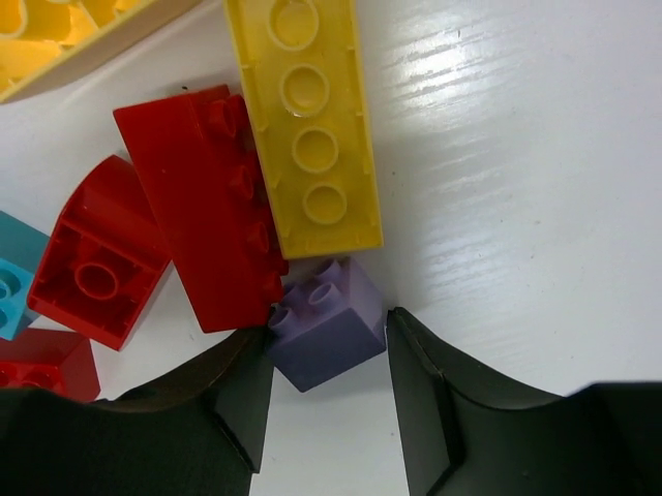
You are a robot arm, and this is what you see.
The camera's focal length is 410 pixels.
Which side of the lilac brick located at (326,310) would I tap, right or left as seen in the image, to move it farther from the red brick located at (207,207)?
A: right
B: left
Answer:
B
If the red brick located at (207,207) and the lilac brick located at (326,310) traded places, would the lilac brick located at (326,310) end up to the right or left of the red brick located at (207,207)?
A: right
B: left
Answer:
B
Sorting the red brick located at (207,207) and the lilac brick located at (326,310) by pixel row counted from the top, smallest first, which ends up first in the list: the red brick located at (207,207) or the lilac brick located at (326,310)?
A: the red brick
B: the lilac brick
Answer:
A
